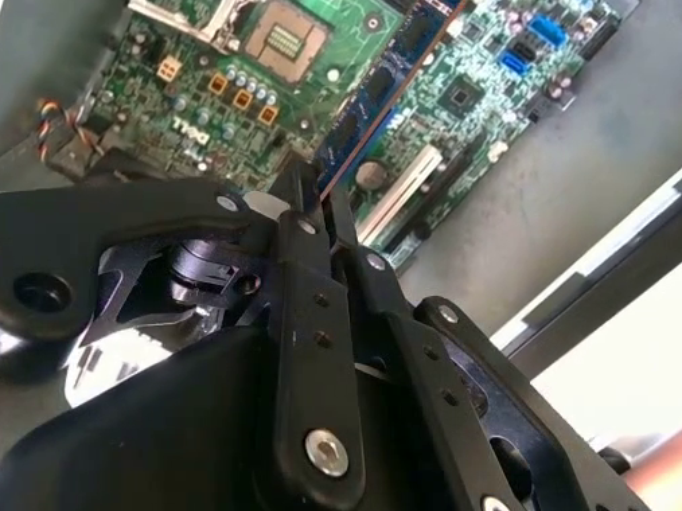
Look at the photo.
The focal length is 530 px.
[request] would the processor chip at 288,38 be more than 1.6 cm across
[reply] yes
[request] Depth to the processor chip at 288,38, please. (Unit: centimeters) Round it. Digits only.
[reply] 32
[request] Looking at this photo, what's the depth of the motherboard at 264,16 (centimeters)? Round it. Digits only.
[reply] 31
